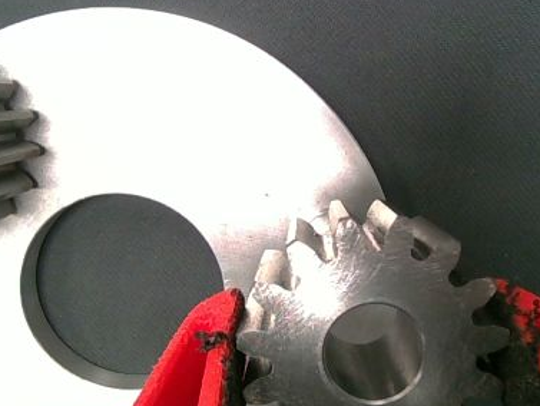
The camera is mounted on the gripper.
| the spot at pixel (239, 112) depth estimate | 12.9cm |
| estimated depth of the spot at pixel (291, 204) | 13.2cm |
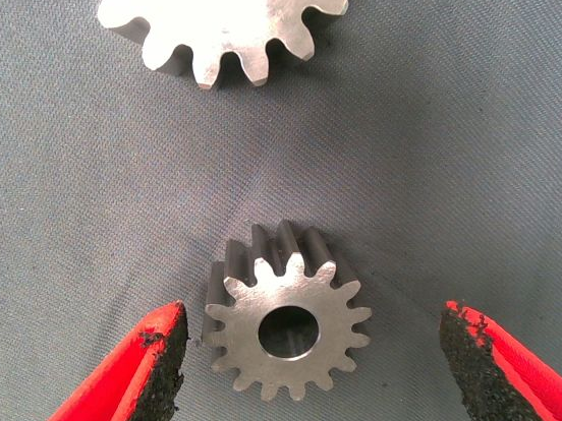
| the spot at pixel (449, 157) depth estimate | 11.3cm |
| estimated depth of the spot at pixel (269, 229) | 11.3cm |
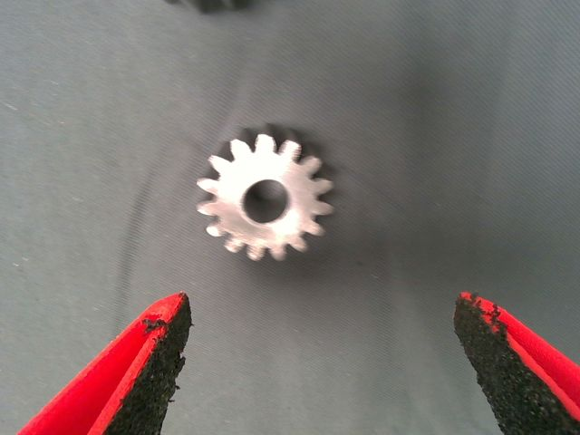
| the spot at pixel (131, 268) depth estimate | 14.1cm |
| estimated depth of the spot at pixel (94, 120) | 11.9cm |
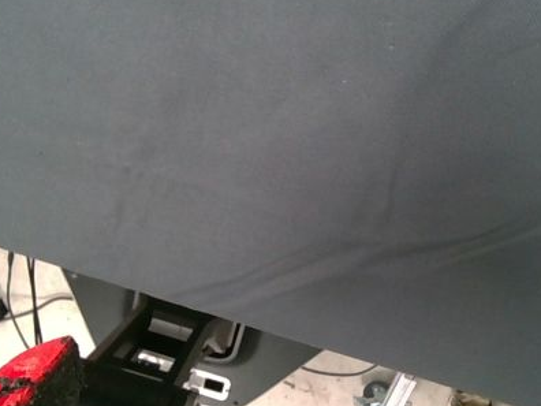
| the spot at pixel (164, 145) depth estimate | 24.2cm |
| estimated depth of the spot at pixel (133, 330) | 77.3cm |
